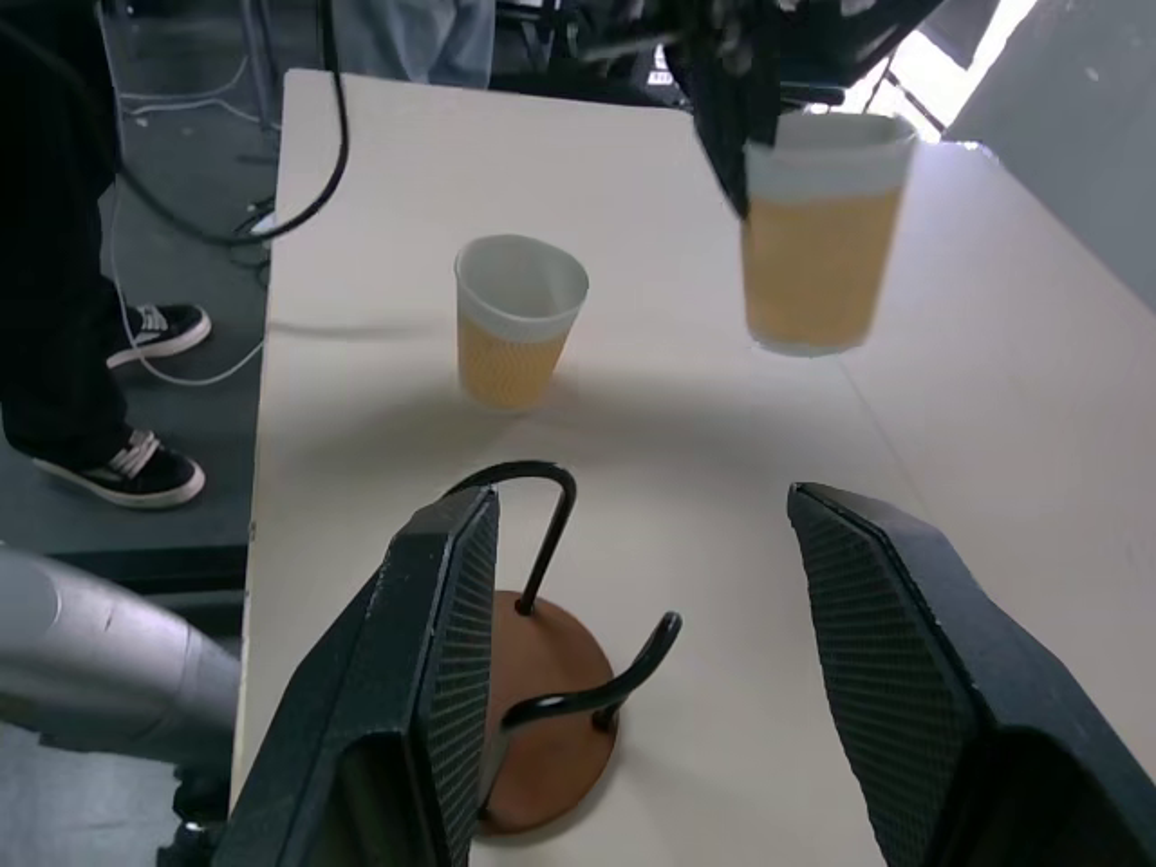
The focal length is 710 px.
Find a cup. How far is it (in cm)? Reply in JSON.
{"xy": [524, 288], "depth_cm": 40.8}
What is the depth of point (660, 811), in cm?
29.7
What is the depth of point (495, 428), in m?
0.415
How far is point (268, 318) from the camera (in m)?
0.434
